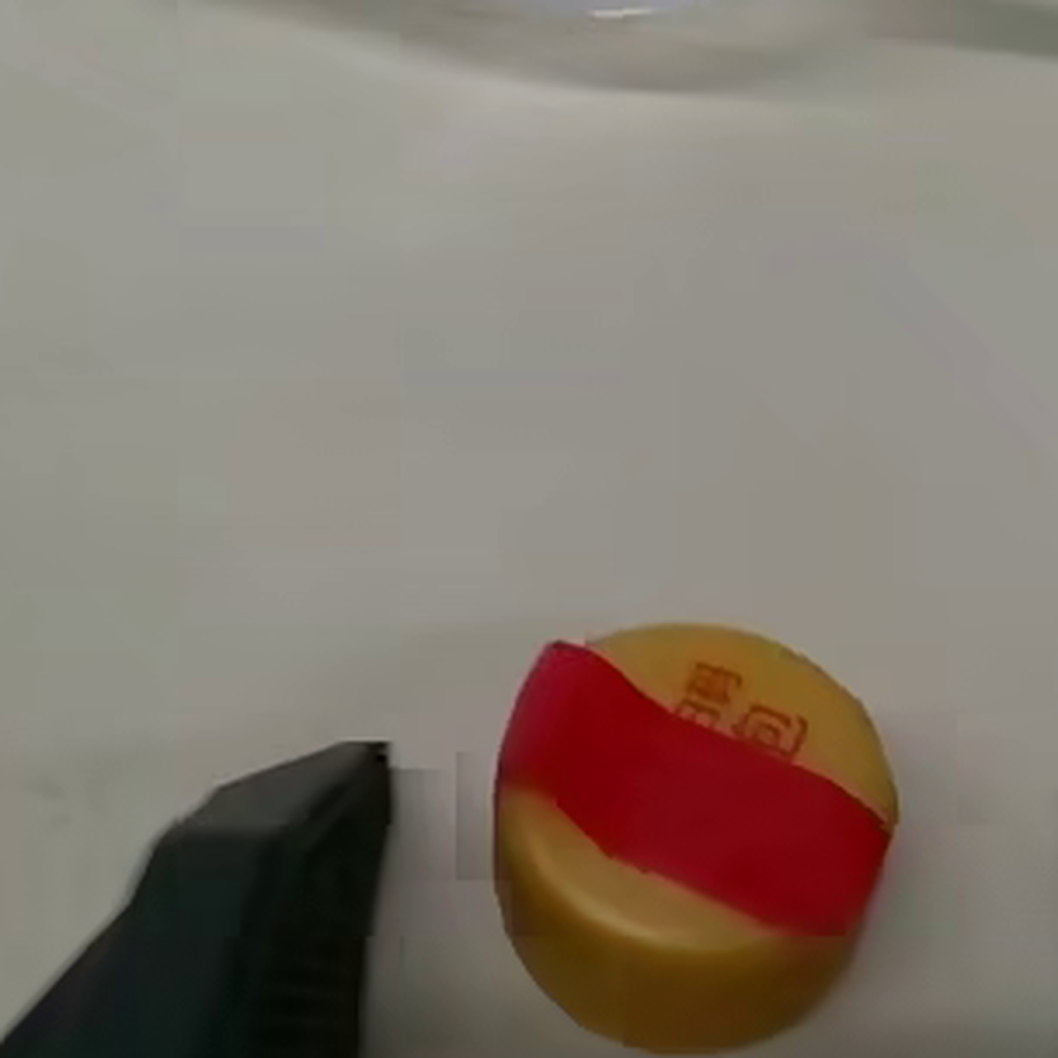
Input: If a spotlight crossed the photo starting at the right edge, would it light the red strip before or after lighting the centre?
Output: before
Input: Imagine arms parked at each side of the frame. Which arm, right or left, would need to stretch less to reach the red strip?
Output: right
